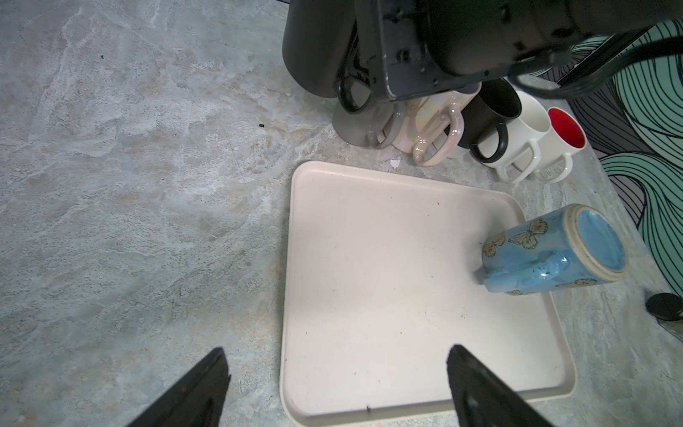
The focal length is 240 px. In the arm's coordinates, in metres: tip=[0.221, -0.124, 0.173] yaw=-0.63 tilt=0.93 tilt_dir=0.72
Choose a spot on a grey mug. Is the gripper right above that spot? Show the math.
Grey mug: at (350, 125)
Spot straight below the gripper: (290, 343)
Gap right in the picture ≈ 0.060 m
Gap up in the picture ≈ 0.258 m
Picture right, in the arm's axes = (cos(yaw), sin(yaw)) = (cos(-0.63), sin(-0.63)) = (0.808, -0.589)
Picture up, in the arm's axes = (-sin(yaw), cos(yaw)) = (0.589, 0.808)
Move = gap right · picture right + gap up · picture up = 0.060 · (0.808, -0.589) + 0.258 · (0.589, 0.808) = (0.200, 0.173) m
Goal = tip + move = (0.221, -0.124) + (0.200, 0.173) = (0.421, 0.049) m
Length of the move = √(0.200² + 0.173²) = 0.264 m
Lined up (within 0.02 m)? 0.264 ≥ 0.02, so no
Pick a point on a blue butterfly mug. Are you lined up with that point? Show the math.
Blue butterfly mug: at (547, 251)
Spot straight below the gripper: (290, 343)
Gap right in the picture ≈ 0.272 m
Gap up in the picture ≈ 0.087 m
Picture right, in the arm's axes = (cos(yaw), sin(yaw)) = (cos(-0.63), sin(-0.63)) = (0.808, -0.589)
Picture up, in the arm's axes = (-sin(yaw), cos(yaw)) = (0.589, 0.808)
Move = gap right · picture right + gap up · picture up = 0.272 · (0.808, -0.589) + 0.087 · (0.589, 0.808) = (0.271, -0.090) m
Goal = tip + move = (0.221, -0.124) + (0.271, -0.090) = (0.492, -0.214) m
Length of the move = √(0.271² + (-0.090)²) = 0.286 m
Lined up (within 0.02 m)? 0.286 ≥ 0.02, so no
